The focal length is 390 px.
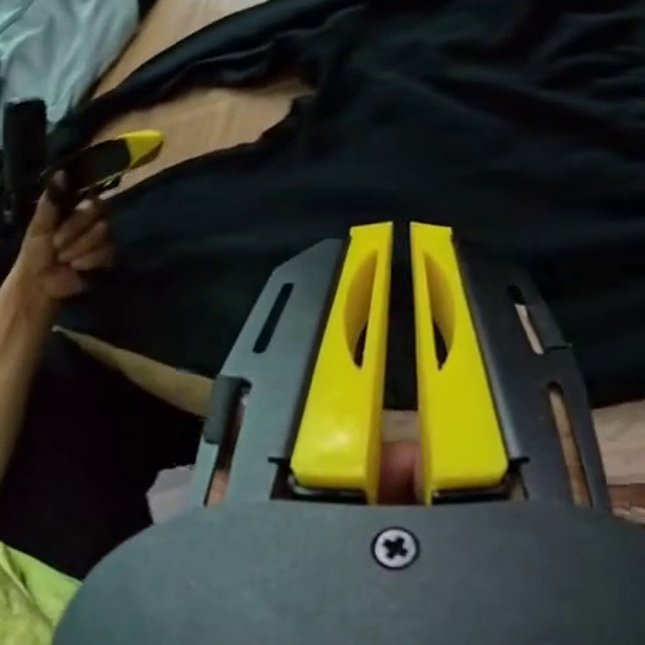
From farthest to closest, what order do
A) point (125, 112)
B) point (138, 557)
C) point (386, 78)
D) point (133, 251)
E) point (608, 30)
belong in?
point (125, 112), point (133, 251), point (386, 78), point (608, 30), point (138, 557)

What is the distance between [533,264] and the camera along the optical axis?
193 mm

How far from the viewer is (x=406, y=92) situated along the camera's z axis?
249mm

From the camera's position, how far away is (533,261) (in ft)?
0.635

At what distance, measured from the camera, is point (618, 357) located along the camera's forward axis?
0.534 feet

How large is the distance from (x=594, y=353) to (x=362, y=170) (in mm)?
195

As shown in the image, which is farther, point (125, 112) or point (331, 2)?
point (125, 112)

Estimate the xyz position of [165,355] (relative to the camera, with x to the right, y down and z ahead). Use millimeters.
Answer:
(-146, 33, 359)

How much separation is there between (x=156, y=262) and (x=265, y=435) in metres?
0.352

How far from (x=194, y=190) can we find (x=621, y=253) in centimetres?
36.2

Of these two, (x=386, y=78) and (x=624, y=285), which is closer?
(x=624, y=285)

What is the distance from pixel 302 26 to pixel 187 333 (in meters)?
0.311

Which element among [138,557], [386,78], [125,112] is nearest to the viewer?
[138,557]

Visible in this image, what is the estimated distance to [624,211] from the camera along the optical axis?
16.6 cm

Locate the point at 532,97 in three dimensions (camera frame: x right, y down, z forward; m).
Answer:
(0.127, -0.137, 0.191)

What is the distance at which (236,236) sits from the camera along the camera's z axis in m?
0.325

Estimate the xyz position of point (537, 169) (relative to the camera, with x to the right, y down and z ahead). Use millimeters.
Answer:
(124, -86, 192)

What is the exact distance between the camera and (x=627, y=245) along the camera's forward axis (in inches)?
6.48

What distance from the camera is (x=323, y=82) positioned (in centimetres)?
28.0

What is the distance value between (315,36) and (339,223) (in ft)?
0.582

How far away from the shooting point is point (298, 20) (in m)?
0.319

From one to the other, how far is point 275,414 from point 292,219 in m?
0.239
